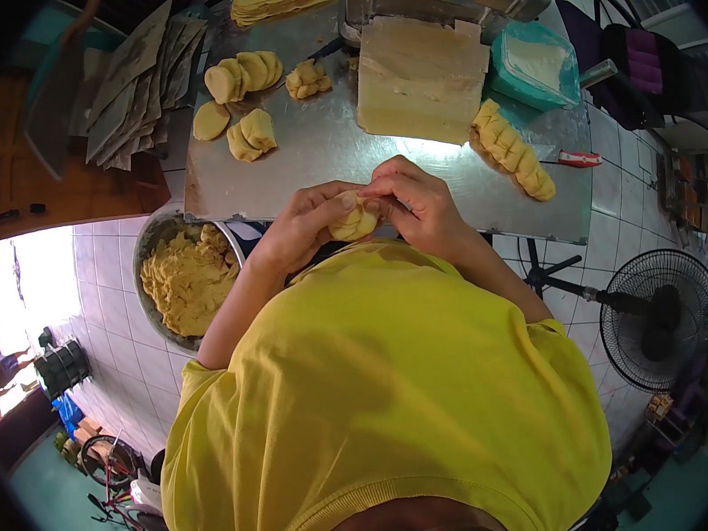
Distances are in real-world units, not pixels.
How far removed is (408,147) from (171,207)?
58.8 centimetres

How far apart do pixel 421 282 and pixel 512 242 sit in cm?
96.4

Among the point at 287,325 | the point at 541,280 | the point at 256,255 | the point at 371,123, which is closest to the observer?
the point at 287,325

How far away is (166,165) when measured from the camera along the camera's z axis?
928mm

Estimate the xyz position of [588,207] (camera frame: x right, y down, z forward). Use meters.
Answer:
(1.148, -0.293, 0.942)

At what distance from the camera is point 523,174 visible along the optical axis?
0.325 meters

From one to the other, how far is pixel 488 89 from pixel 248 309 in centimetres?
46.5

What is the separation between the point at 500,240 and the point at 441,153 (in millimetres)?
761

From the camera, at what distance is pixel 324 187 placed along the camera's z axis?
0.265m

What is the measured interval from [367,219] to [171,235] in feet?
2.163

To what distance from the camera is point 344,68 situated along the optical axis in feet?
1.095

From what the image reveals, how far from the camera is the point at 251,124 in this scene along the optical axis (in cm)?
30.7

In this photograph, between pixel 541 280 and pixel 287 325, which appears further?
pixel 541 280

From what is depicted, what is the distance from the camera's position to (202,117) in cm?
32.2

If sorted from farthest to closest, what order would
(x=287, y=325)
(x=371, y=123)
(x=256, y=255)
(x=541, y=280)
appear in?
1. (x=541, y=280)
2. (x=371, y=123)
3. (x=256, y=255)
4. (x=287, y=325)

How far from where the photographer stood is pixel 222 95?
0.292 meters

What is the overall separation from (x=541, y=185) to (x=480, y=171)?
0.328 feet

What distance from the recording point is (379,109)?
324mm

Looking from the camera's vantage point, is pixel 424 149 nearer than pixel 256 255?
No

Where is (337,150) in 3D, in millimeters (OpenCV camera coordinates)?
(-24, -159, 353)

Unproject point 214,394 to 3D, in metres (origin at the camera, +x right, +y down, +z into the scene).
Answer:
(-0.114, 0.104, 0.181)

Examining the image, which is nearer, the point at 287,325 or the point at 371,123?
the point at 287,325

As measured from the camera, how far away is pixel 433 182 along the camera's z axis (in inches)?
9.11
